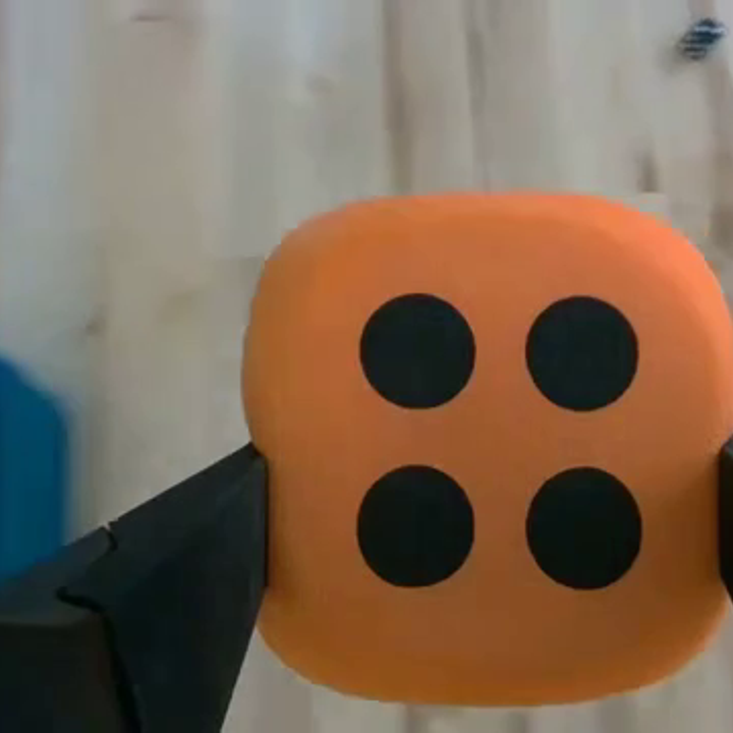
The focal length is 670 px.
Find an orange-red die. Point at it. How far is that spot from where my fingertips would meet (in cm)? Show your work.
Where the fingertips would meet: pixel (504, 476), depth ≈ 10.9 cm
Orange-red die: pixel (491, 369), depth ≈ 9.7 cm
Forward = object depth − fingertip depth = 9.7 − 10.9 = -1.2 cm
Right of the fingertips ≈ -0.3 cm
Down from the fingertips ≈ -1.8 cm
Distance = √(forward² + right² + down²) = √((-1.2)² + (-0.3)² + (-1.8)²) = 2.2 cm
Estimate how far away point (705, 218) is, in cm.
32.5
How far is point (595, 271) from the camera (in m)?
0.099
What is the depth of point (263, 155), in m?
0.310
